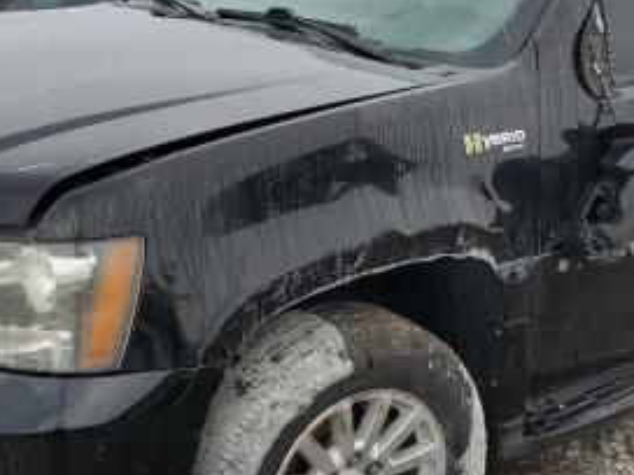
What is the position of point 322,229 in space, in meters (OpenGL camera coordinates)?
(0.01, 0.02, -2.43)

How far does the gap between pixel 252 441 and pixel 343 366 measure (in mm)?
259

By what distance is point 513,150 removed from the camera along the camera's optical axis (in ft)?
9.17

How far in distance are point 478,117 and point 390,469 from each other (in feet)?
2.77

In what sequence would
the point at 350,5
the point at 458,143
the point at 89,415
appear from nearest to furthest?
the point at 89,415 < the point at 458,143 < the point at 350,5

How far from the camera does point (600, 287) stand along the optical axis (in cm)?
308

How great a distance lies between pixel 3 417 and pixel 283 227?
0.65 meters

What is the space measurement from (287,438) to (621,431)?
1.81 m

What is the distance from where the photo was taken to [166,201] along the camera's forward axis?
2230 mm

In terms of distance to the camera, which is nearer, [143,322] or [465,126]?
[143,322]

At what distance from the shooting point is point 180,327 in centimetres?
225

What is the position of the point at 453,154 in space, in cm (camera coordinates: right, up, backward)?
(31, 19, -268)

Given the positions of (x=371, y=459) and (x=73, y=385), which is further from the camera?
(x=371, y=459)

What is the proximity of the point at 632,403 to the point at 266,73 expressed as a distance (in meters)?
1.41

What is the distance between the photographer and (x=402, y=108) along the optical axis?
2.60 meters

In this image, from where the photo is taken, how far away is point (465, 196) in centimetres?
270

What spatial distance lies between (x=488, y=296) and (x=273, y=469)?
69 centimetres

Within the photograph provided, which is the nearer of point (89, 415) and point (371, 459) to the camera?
point (89, 415)

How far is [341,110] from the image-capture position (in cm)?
250

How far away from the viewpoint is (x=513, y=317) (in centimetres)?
286

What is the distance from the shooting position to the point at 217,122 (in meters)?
2.38

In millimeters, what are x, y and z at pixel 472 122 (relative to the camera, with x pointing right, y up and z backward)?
(362, 269, -2718)

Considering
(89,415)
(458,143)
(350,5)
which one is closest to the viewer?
(89,415)
